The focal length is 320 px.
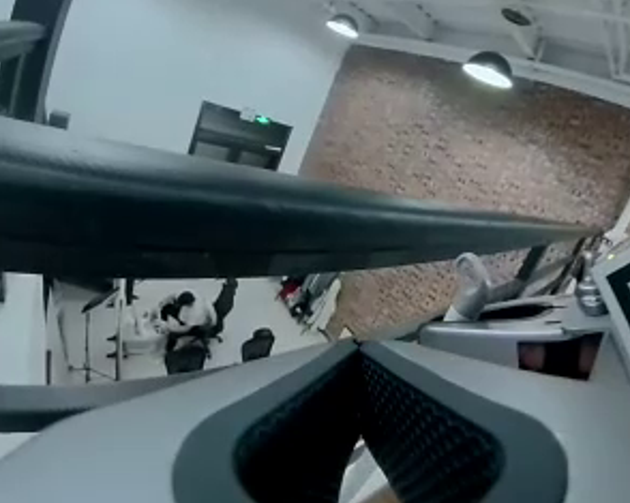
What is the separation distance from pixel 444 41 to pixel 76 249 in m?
5.813

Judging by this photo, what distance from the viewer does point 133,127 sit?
460.5cm

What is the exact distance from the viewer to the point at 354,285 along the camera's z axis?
5.787 meters

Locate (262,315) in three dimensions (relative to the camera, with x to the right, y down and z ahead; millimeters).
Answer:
(-1000, 1231, 6329)

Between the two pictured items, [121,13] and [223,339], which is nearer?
[121,13]

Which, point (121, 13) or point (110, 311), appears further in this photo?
point (110, 311)

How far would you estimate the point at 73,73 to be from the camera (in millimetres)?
3651

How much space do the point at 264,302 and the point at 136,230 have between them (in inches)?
261.10

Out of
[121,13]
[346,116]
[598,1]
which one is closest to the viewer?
[598,1]

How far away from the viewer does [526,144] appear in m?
3.407

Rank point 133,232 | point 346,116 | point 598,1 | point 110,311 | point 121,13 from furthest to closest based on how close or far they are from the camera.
point 346,116
point 110,311
point 121,13
point 598,1
point 133,232

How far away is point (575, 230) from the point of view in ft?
3.719

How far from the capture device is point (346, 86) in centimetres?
588.7

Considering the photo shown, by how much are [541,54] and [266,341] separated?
533.4 centimetres

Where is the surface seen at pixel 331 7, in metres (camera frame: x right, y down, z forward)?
(0.168, -4.382, 4.794)

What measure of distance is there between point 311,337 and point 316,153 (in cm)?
369.6

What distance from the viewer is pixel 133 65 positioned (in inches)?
158.60

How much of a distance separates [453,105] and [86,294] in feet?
19.556

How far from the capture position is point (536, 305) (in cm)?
20.3

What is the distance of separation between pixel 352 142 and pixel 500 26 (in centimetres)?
325.0

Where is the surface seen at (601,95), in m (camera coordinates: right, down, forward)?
(3.301, -1.669, 2.561)

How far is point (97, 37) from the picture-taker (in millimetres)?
3515

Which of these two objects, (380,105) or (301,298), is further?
(301,298)
